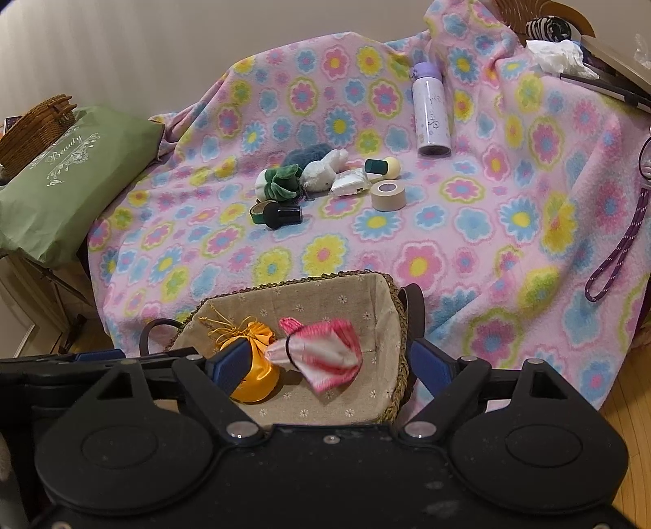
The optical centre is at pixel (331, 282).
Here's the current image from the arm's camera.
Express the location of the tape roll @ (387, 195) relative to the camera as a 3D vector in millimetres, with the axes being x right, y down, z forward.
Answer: (70, -97, 389)
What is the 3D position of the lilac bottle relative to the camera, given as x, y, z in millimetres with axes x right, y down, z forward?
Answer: (171, -239, 470)
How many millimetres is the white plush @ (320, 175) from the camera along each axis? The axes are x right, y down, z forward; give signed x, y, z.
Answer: (-21, -144, 454)
